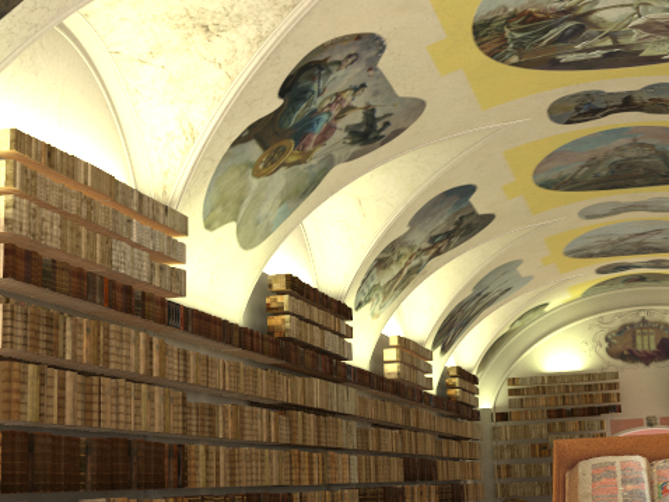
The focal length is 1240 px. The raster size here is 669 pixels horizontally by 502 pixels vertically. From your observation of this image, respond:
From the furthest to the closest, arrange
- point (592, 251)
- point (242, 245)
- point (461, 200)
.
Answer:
point (592, 251) → point (461, 200) → point (242, 245)

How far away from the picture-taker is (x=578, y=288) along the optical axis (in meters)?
36.6

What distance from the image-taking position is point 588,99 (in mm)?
18969

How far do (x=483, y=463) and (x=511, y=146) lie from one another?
64.1 feet

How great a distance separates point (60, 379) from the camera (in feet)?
36.0

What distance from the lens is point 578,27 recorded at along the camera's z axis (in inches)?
626

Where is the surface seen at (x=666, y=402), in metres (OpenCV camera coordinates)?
(10.11, 4.61, 37.12)

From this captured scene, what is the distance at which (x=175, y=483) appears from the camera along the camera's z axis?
1326 centimetres

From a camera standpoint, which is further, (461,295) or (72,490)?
(461,295)

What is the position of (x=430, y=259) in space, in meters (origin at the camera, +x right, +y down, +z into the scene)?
(1.93, 0.17, 24.88)

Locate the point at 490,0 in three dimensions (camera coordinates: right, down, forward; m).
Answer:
(1.86, -2.98, 14.63)

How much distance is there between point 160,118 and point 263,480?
4.98 m

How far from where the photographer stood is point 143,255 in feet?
42.3

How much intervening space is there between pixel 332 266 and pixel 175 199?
7.70m

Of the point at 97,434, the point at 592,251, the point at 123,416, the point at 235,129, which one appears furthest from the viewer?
the point at 592,251

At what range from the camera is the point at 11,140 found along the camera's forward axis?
34.3ft

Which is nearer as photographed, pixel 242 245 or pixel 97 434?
pixel 97 434

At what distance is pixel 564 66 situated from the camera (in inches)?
682

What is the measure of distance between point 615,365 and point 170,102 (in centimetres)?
2638

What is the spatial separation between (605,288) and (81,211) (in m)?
28.4

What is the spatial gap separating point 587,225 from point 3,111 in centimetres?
1875

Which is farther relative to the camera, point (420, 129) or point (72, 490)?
point (420, 129)

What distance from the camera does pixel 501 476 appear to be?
37.2 metres
